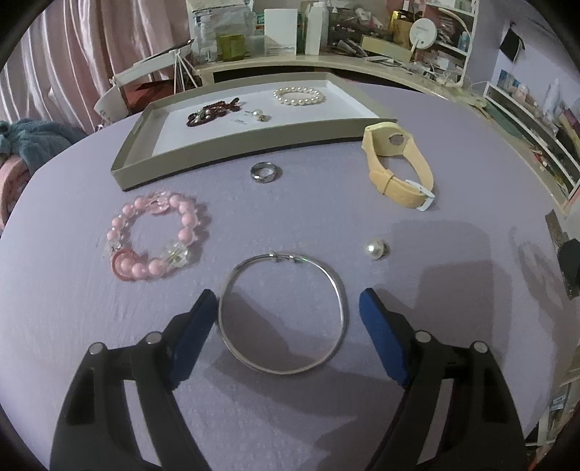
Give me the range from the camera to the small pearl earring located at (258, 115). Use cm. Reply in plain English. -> The small pearl earring located at (258, 115) appears at a camera distance of 23 centimetres.
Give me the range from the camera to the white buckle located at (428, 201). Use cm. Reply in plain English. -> The white buckle located at (428, 201) appears at a camera distance of 15 centimetres.
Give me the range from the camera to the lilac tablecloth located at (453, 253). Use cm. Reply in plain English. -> The lilac tablecloth located at (453, 253) appears at a camera distance of 14 centimetres.
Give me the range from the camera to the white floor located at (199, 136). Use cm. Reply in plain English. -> The white floor located at (199, 136) appears at a camera distance of 22 centimetres.
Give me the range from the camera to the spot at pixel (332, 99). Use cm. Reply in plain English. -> The spot at pixel (332, 99) appears at a camera distance of 28 centimetres.
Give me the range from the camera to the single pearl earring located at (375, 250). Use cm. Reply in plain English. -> The single pearl earring located at (375, 250) appears at a camera distance of 13 centimetres.
